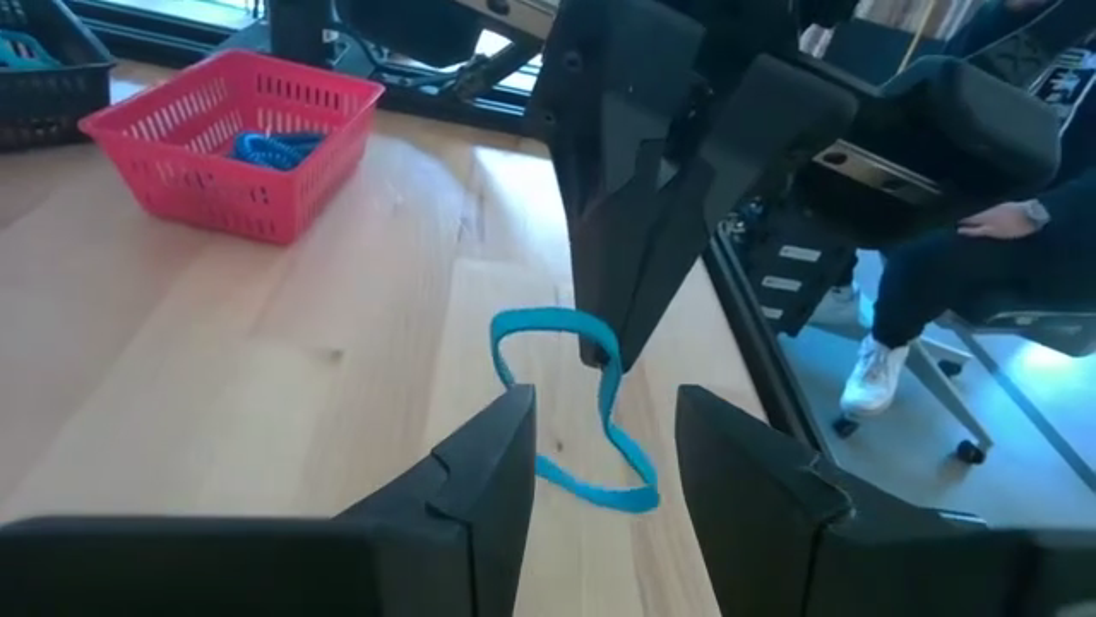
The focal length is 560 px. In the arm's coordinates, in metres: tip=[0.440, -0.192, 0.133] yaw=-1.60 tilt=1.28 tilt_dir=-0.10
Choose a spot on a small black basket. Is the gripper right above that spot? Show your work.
Small black basket: pixel (47, 96)
Going straight down, the gripper lands: below the picture
Gap right in the picture ≈ -0.310 m
Gap up in the picture ≈ 0.276 m
Picture right, in the arm's axes = (cos(yaw), sin(yaw)) = (cos(-1.60), sin(-1.60)) = (-0.029, -1.000)
Picture up, in the arm's axes = (-sin(yaw), cos(yaw)) = (1.000, -0.029)
Move = gap right · picture right + gap up · picture up = -0.310 · (-0.029, -1.000) + 0.276 · (1.000, -0.029) = (0.285, 0.302) m
Target = tip + move = (0.440, -0.192) + (0.285, 0.302) = (0.725, 0.110) m
Distance to move = √(0.285² + 0.302²) = 0.415 m
Lined up (within 0.02 m)? 0.415 ≥ 0.02, so no
